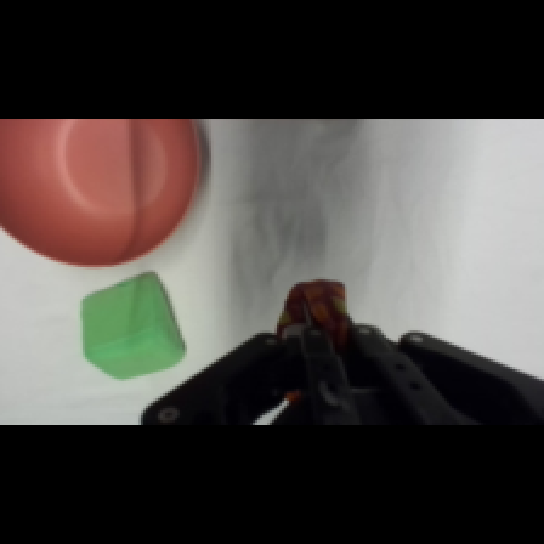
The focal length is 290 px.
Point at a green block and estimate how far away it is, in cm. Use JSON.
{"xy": [132, 326], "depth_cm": 27.8}
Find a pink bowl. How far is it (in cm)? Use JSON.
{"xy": [95, 188], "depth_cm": 27.8}
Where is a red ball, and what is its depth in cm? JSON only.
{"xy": [319, 304], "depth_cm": 13.8}
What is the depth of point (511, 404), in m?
0.086
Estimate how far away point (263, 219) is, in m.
0.297
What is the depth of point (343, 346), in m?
0.124
